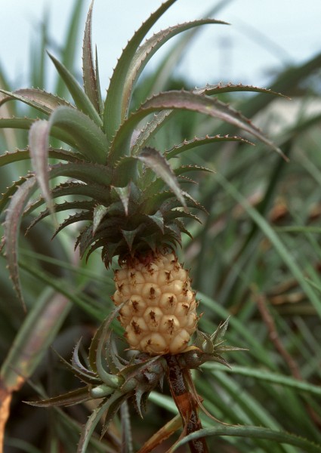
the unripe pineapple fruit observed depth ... 35.9 inches.
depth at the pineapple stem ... 36.4 inches.
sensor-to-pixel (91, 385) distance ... 34.7 inches.
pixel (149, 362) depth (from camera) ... 35.2 inches.
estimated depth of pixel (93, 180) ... 36.7 inches.
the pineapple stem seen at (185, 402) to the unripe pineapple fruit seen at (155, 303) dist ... 4.2 inches.
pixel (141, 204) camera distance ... 36.6 inches.
